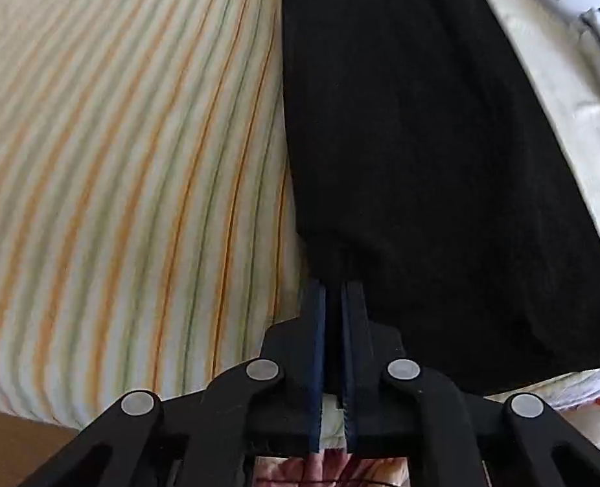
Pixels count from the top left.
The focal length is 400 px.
(1) Is there a black cloth in this image? Return a boolean.
Solution: true
(2) Looking at this photo, what's the depth of pixel (190, 43)? Report lengths in centimetres.
Solution: 16.2
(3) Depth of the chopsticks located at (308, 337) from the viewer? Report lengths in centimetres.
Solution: can't see any chopsticks
(4) What's the camera-distance offset of pixel (410, 28) beyond pixel (323, 212)? Report lengths in centimetres.
Solution: 7.6
